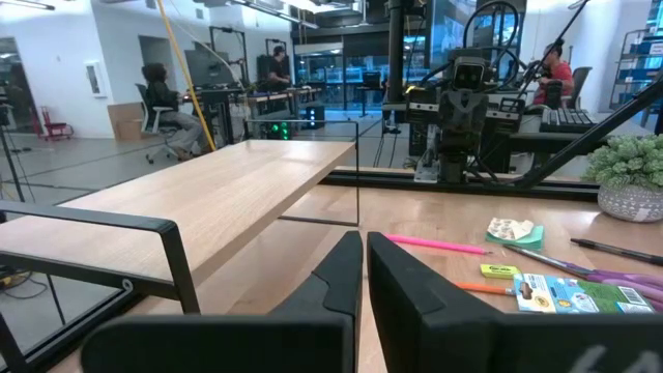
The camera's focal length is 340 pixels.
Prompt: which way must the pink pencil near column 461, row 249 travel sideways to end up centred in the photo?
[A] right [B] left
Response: [B]

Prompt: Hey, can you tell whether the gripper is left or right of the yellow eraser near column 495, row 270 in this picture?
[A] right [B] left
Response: [B]

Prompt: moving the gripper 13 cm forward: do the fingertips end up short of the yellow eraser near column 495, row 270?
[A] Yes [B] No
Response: [A]

